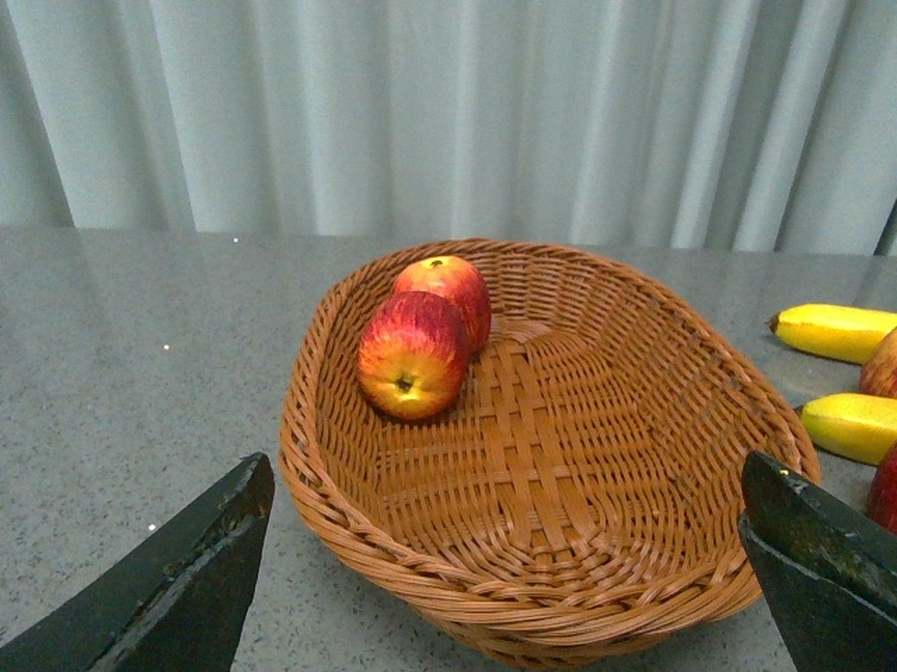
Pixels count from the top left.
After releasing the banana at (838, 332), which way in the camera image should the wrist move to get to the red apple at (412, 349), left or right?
Left
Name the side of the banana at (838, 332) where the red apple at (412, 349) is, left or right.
Left
